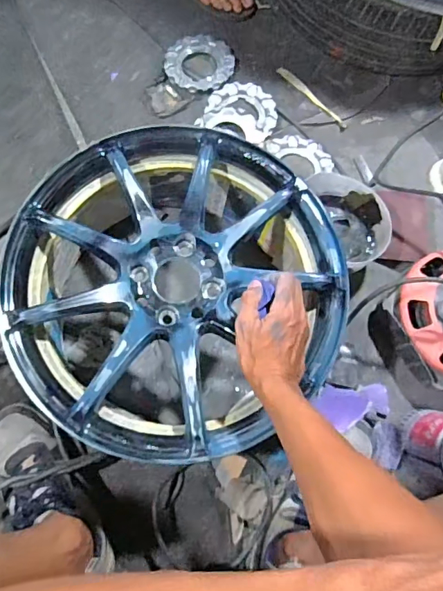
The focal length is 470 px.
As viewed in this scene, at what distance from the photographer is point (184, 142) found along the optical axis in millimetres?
666

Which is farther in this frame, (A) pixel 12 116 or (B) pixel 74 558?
(A) pixel 12 116

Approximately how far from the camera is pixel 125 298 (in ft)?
1.954

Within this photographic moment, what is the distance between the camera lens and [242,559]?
706mm

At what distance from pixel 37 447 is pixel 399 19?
895 millimetres

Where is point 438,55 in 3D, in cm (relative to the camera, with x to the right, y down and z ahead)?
(39.8, -43.9, 84.2)

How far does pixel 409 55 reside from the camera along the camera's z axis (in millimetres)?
828

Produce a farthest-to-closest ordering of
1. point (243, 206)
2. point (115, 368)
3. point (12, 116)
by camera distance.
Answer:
point (12, 116) → point (243, 206) → point (115, 368)

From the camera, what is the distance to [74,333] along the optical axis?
2.465 feet

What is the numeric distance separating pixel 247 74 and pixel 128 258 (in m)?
0.524

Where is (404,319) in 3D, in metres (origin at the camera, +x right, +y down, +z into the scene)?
(0.278, 0.035, 0.741)

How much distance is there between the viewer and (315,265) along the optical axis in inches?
25.46

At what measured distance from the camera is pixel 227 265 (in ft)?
2.025

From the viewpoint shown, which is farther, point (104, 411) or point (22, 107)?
point (22, 107)

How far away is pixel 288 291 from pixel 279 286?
0.012m

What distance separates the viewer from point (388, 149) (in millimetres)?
885

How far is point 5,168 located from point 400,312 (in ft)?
2.327

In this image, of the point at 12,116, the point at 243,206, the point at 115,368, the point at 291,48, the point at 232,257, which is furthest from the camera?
the point at 291,48

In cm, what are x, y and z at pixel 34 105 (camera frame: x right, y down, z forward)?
(-35.4, -35.8, 84.8)

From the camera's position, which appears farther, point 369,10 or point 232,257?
point 369,10

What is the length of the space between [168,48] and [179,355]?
0.654m

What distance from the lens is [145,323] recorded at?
591 millimetres

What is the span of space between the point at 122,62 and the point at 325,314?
65.0cm
